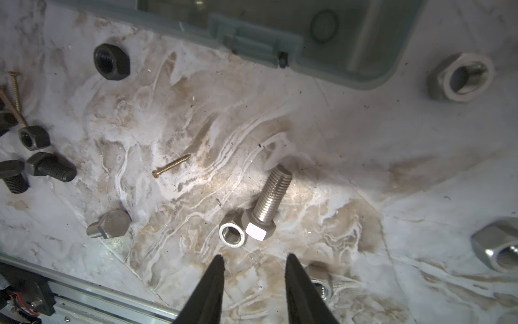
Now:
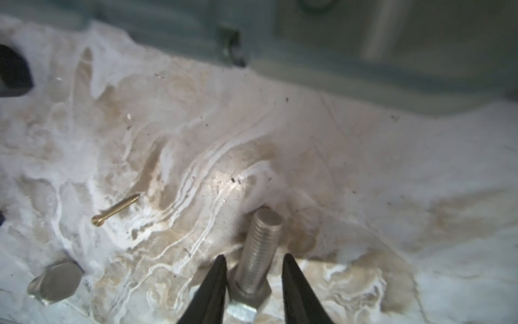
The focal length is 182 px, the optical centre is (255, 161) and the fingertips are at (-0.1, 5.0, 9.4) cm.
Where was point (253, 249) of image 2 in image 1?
[270, 190]
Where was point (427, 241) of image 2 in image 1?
[388, 193]
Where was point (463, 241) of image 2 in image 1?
[411, 193]
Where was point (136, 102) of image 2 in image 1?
[200, 89]
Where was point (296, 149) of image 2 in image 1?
[304, 125]
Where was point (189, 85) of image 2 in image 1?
[238, 79]
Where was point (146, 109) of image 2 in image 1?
[206, 94]
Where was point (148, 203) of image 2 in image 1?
[195, 162]
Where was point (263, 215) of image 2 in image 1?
[279, 169]
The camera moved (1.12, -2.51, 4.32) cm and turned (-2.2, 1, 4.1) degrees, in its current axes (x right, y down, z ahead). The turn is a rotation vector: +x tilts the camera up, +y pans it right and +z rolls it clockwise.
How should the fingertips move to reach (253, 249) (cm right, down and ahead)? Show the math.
Match in image 1: (270, 190)
Lens distortion: small
Without the rotation = (270, 190) rotated by (2.2, -1, -4.1) degrees = (269, 182)
Shift in y = 182 - 249 = -67 px
Pixels from centre = 182 - 161 = 21 px
Depth = (focal length * move down - pixels from centre * move ahead) / shift = (182 * (-2.51) - 21 * 4.32) / (-67) = (-456.82 - 90.72) / (-67) = -547.54 / (-67) = 8.2 cm
Right of the camera: about -0.1 cm
Down from the camera: about 3.7 cm
Offset = (right, down, depth) - fingertips = (-0.1, 3.7, 8.2) - (-0.1, 5.0, 9.4) = (0.0, -1.3, -1.2) cm
Would the fingertips close on that exact spot? maybe
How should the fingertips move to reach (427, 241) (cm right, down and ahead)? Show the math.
Match in image 1: (388, 193)
Lens distortion: small
Without the rotation = (388, 193) rotated by (2.2, -1, -4.1) degrees = (384, 176)
Shift in y = 176 - 241 = -65 px
Pixels from centre = 176 - 161 = 15 px
Depth = (focal length * move down - pixels from centre * move ahead) / shift = (182 * (-2.51) - 15 * 4.32) / (-65) = (-456.82 - 64.8) / (-65) = -521.62 / (-65) = 8.0 cm
Right of the camera: about 7.6 cm
Down from the camera: about 3.3 cm
Offset = (right, down, depth) - fingertips = (7.6, 3.3, 8.0) - (-0.1, 5.0, 9.4) = (7.7, -1.7, -1.4) cm
Would the fingertips close on that exact spot? no
